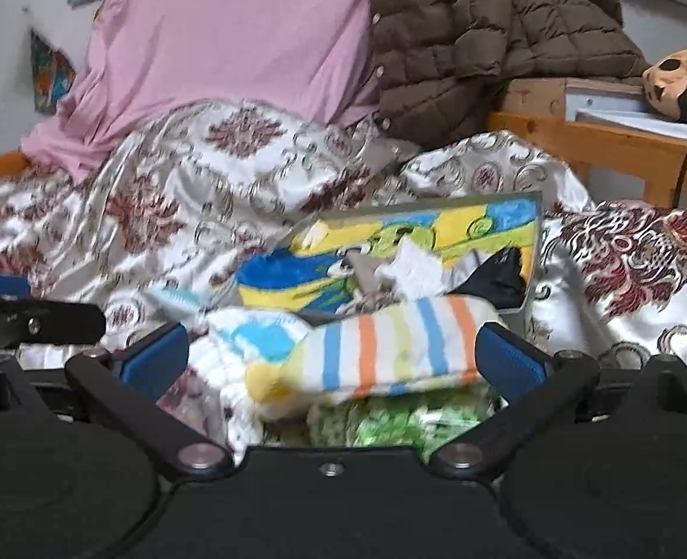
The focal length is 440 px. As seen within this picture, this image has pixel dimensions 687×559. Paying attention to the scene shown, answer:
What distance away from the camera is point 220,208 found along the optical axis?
2.492 feet

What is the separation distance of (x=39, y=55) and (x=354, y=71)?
4.336ft

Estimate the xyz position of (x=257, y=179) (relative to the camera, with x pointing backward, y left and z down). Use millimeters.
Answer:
(-801, 161, -183)

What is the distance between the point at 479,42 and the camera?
0.69 metres

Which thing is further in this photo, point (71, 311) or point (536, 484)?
point (71, 311)

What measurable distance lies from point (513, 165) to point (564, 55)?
30.9 centimetres

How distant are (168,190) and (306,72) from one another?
0.60m

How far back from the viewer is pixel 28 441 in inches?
2.16

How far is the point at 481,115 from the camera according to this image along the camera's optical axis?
794 millimetres

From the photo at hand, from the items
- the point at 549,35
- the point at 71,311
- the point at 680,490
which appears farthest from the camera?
the point at 549,35

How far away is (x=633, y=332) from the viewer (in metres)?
0.25

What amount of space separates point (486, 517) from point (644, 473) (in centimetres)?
2.5

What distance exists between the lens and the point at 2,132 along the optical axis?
1397 mm

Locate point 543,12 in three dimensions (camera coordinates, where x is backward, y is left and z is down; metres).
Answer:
(-0.743, -0.426, -0.554)

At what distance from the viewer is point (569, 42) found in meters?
0.71

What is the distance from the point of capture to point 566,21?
2.423ft

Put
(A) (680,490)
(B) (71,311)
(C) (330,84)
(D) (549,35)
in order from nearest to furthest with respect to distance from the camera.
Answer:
(A) (680,490) < (B) (71,311) < (D) (549,35) < (C) (330,84)

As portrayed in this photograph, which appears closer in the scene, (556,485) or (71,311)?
(556,485)

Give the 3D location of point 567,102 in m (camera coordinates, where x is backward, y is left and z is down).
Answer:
(-0.583, -0.347, -0.266)

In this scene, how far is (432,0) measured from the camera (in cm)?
77.7

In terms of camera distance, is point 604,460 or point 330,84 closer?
point 604,460

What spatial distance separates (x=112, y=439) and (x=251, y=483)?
0.02 m

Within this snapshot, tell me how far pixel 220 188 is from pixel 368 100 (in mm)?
627
